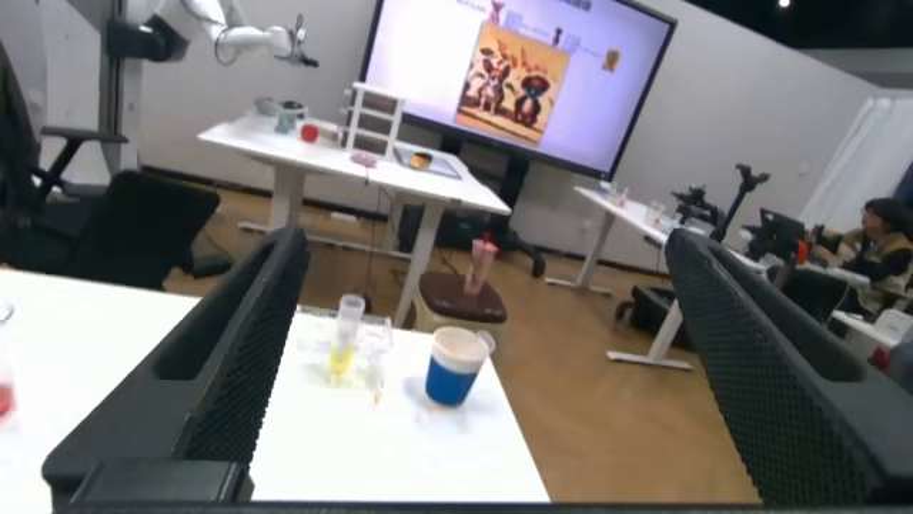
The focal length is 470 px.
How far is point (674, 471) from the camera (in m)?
1.793
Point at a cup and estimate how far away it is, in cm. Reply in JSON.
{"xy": [461, 350], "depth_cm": 61.9}
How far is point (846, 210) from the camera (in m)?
3.937
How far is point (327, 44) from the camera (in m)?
3.068
